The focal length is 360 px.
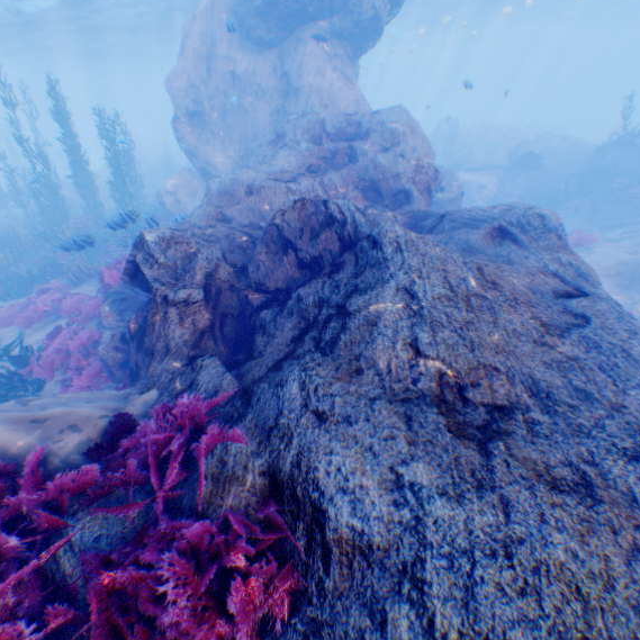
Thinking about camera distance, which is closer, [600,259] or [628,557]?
[628,557]

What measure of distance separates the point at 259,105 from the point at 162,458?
17379 millimetres

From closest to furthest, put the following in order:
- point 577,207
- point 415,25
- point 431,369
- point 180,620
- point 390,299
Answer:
point 180,620 < point 431,369 < point 390,299 < point 577,207 < point 415,25

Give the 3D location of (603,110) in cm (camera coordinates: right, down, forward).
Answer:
(5881, -4368, 7606)

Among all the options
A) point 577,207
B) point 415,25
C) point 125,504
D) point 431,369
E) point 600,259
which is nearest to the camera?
point 125,504

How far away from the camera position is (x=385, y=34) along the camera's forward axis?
140ft

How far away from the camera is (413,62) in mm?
78486

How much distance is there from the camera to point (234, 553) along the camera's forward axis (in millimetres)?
2775

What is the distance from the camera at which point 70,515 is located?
2987 mm

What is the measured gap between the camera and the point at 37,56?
113ft

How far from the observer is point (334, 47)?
51.7ft

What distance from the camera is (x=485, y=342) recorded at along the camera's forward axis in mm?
3941

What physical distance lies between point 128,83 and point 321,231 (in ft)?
260

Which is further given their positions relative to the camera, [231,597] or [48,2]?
[48,2]

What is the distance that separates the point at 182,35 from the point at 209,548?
22.1m

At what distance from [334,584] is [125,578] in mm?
1457

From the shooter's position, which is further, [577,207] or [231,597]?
[577,207]

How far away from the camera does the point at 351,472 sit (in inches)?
113

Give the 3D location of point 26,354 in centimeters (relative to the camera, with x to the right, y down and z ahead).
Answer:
(-828, 97, 982)

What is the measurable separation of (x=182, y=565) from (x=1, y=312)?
13818 mm

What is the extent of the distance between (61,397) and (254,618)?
377cm

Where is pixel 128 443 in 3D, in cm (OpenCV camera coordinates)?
(-189, 121, 351)

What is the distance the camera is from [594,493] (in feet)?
8.92
